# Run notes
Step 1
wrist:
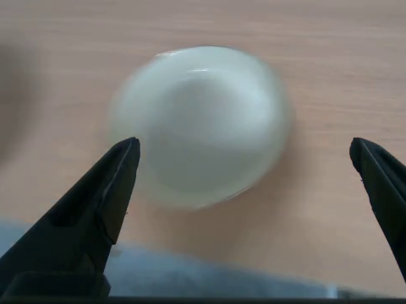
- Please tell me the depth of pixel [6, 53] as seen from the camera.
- 39.1 cm
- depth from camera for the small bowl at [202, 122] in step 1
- 26.9 cm
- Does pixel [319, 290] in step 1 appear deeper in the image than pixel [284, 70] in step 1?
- no
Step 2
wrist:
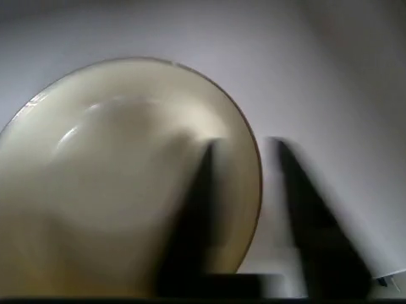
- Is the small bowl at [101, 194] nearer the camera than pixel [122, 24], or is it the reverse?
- the small bowl at [101, 194]
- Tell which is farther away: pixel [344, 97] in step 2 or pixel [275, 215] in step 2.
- pixel [344, 97] in step 2
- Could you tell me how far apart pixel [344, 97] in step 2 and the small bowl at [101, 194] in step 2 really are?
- 15.9 cm
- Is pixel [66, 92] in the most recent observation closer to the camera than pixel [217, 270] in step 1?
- yes
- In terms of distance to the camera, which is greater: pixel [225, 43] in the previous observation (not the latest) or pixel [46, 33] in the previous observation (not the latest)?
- pixel [46, 33] in the previous observation (not the latest)
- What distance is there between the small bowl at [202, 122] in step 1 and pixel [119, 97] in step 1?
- 10.2 cm
